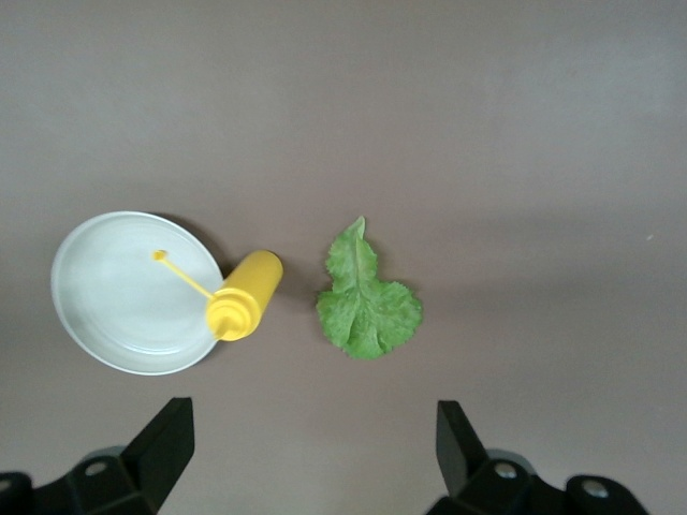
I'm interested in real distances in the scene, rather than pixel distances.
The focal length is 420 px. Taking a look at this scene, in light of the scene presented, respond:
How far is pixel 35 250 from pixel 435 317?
0.481m

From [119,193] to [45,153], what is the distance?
89mm

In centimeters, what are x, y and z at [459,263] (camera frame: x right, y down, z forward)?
(13.3, 0.5, 48.6)

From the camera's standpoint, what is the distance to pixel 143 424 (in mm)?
546

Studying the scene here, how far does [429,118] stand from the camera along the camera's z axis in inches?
17.47

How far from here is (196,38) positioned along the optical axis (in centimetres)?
42.4

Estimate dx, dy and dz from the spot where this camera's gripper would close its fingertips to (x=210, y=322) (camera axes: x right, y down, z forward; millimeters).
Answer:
(-102, -7, 182)

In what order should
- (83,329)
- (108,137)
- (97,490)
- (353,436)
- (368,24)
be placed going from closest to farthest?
(97,490) < (368,24) < (108,137) < (83,329) < (353,436)

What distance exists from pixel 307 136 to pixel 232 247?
0.500 feet

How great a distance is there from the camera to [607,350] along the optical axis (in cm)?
51.3

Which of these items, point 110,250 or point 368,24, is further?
point 110,250

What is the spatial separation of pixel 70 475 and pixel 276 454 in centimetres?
49.9

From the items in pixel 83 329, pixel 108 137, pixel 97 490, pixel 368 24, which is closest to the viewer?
pixel 97 490

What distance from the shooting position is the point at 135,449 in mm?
115

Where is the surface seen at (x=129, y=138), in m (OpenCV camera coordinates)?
(-0.237, -0.132, 0.451)

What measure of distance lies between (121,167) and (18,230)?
0.149 meters

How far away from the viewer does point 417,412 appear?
21.17 inches

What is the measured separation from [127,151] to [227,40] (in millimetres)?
163

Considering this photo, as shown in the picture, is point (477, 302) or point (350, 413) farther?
point (350, 413)

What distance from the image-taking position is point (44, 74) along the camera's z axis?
0.434 metres

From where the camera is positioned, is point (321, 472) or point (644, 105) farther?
point (321, 472)

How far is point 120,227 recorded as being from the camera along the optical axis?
464 mm

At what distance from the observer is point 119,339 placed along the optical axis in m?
0.504

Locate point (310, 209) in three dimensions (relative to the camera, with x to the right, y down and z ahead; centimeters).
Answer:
(-4.0, -5.6, 47.0)

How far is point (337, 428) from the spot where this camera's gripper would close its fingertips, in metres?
0.415

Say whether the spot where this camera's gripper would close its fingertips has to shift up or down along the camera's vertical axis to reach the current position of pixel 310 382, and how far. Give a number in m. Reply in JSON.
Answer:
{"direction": "down", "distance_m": 0.097}

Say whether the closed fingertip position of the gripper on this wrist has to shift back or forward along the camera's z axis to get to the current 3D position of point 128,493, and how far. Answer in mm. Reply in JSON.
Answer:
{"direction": "back", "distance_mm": 69}
